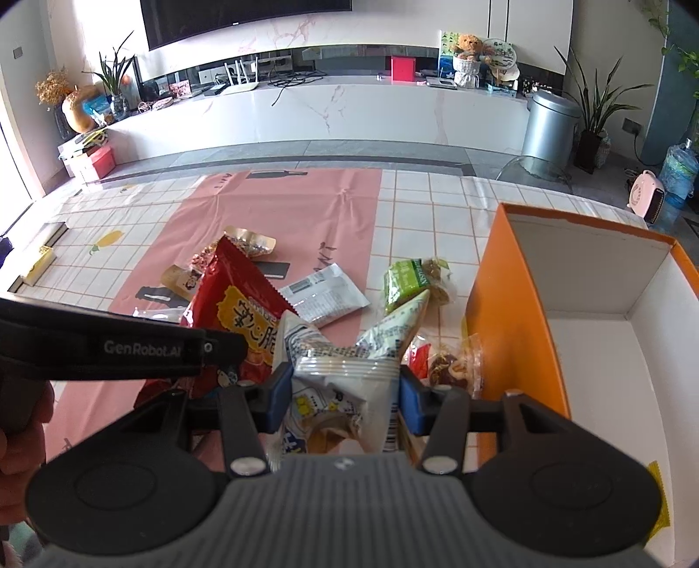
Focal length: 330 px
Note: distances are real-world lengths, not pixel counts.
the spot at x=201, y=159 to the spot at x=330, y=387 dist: 1.80m
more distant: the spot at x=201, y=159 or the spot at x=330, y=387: the spot at x=201, y=159
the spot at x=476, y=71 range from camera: 1.28m
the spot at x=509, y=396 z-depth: 0.09m
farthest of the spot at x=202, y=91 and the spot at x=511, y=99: the spot at x=202, y=91
